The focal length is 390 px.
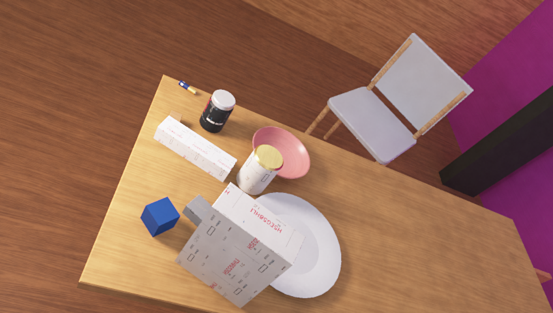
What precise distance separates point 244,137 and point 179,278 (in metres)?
0.427

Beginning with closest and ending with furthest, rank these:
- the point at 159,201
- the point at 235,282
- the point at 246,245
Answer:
1. the point at 246,245
2. the point at 235,282
3. the point at 159,201

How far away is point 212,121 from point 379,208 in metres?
0.537

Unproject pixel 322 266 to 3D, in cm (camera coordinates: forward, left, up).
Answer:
(88.2, -10.5, -25.0)

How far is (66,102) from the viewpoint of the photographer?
1.773m

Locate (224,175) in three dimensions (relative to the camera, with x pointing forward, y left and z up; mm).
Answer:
(887, 119, -44)

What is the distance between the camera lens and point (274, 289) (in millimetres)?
798

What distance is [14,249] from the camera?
132.2cm

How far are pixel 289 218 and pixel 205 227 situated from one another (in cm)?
33.1

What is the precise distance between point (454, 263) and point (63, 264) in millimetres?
1291

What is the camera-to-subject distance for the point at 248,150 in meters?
1.005

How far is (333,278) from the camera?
86.8cm

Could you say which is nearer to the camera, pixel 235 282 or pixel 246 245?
pixel 246 245

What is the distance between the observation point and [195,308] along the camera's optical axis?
701 millimetres

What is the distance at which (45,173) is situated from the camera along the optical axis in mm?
1531

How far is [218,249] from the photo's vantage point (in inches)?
25.81

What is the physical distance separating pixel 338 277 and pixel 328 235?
3.93 inches

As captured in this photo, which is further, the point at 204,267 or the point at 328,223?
the point at 328,223

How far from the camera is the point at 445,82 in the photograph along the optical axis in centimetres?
195.4

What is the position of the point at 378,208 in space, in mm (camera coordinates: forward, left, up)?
(1114, -293, -149)

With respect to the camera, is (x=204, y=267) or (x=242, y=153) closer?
(x=204, y=267)

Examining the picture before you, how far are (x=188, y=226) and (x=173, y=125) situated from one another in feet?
0.781

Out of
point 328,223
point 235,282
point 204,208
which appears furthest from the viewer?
point 328,223
